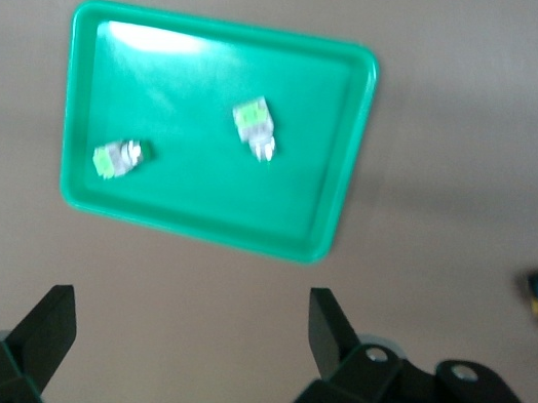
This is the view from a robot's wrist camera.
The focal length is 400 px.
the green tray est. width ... 33.6 cm
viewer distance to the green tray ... 46.5 cm
